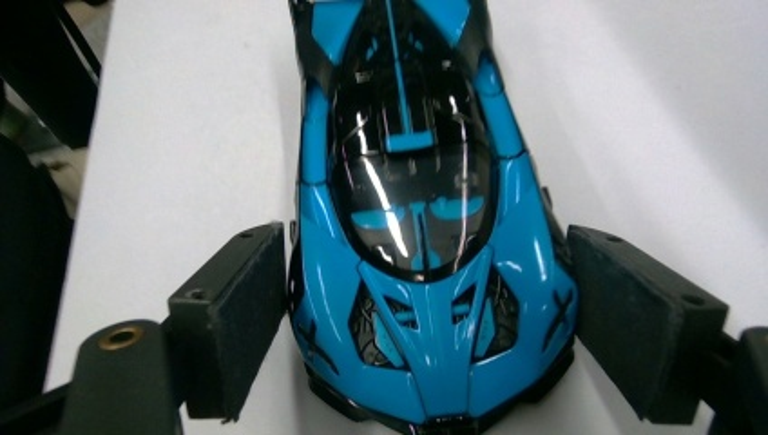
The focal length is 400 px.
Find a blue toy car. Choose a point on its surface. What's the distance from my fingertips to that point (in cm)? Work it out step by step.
Where the fingertips would meet: pixel (414, 240), depth ≈ 11.2 cm
Blue toy car: pixel (433, 294), depth ≈ 7.8 cm
Forward = object depth - fingertip depth = 7.8 - 11.2 = -3.4 cm
Right of the fingertips ≈ 0.1 cm
Down from the fingertips ≈ 0.9 cm
Straight-line distance = √(forward² + right² + down²) = √((-3.4)² + 0.1² + 0.9²) = 3.5 cm
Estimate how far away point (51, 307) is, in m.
0.202
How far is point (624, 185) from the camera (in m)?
0.125
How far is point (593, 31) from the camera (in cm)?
16.1
